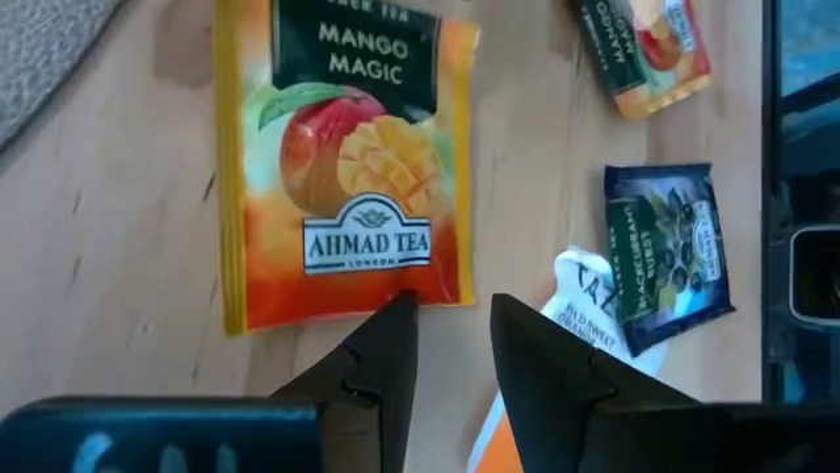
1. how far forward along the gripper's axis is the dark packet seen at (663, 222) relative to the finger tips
0.056 m.
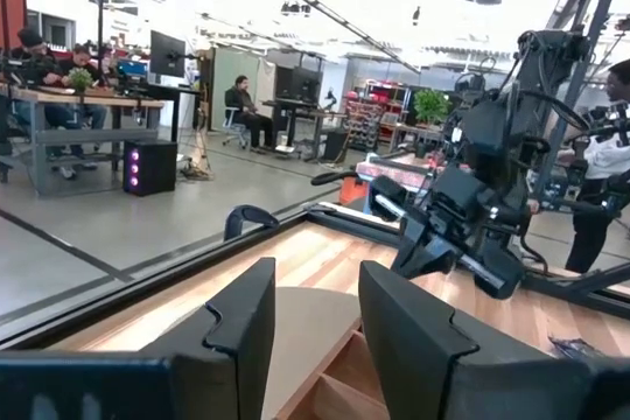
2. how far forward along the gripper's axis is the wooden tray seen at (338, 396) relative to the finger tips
0.132 m.
